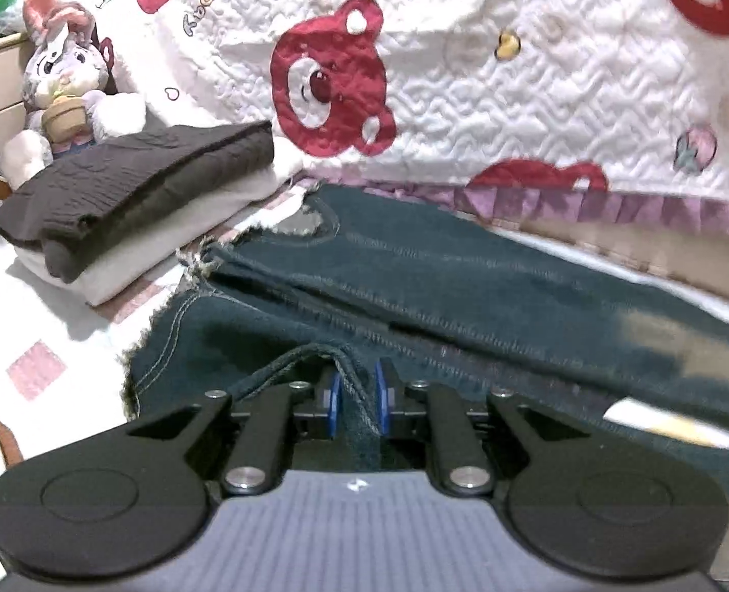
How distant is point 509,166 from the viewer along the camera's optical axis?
17.92 inches

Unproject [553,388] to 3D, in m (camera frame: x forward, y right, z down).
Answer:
(0.273, 0.151, 0.075)

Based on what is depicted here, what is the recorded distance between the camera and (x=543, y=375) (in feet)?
0.929

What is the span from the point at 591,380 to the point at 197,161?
17.55 inches

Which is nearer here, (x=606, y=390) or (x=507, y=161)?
(x=606, y=390)

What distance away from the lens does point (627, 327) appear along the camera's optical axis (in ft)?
1.042

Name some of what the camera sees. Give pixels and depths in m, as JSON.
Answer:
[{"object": "plush rabbit", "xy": [64, 95], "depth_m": 0.481}]

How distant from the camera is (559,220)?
46.1 centimetres

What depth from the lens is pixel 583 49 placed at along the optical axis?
332 millimetres

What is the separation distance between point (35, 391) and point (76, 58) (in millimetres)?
686

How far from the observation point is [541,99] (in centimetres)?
39.1

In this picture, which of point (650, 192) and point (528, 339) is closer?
point (528, 339)

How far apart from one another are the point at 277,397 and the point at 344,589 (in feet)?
0.196

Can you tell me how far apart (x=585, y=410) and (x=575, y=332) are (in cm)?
8.4

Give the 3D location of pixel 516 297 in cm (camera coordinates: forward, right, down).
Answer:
(34.4, 14.4, 0.3)

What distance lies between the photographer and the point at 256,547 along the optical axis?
0.045m

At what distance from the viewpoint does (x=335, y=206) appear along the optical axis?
0.471 m

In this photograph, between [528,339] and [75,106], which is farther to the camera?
[75,106]
